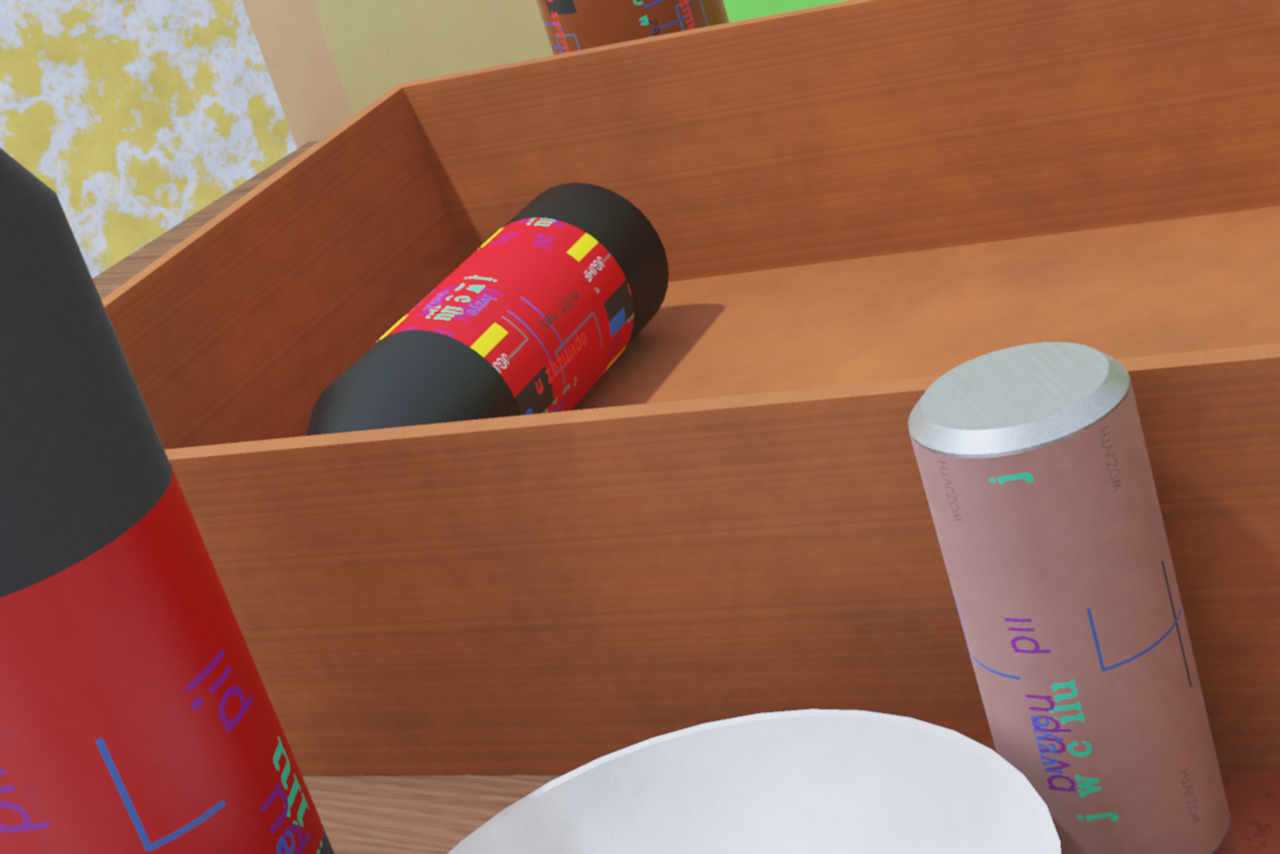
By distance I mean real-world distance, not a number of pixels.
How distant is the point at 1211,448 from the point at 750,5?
81.6 centimetres

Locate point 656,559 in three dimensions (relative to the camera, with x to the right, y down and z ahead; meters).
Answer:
(0.005, 0.038, 0.632)

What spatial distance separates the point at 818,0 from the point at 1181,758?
82.2 centimetres

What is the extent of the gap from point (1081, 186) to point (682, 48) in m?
0.189

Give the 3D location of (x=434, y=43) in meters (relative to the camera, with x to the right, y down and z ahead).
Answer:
(-0.135, -0.252, 1.454)

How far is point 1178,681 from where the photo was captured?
535 millimetres

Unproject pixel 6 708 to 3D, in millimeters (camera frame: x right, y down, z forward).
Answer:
(-156, 69, 545)

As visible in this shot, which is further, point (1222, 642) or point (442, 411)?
point (442, 411)

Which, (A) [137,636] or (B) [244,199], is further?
(B) [244,199]

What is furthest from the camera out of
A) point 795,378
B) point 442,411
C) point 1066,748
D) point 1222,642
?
point 795,378

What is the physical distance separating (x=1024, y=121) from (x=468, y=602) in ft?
1.308

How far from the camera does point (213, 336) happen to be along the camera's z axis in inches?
36.51

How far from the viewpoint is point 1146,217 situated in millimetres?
947

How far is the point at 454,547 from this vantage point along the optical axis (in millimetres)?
660

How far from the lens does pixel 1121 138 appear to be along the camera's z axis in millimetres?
935

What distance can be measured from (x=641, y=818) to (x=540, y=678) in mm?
90

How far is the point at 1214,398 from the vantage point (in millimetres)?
539

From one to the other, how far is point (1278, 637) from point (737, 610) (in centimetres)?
15.0

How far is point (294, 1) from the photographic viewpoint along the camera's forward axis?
1.498m

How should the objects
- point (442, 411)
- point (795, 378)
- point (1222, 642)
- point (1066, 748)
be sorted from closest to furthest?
point (1066, 748), point (1222, 642), point (442, 411), point (795, 378)

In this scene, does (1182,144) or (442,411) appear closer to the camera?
(442,411)

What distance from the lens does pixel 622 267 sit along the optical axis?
3.112 ft

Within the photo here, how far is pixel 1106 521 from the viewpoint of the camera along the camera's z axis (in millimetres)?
511
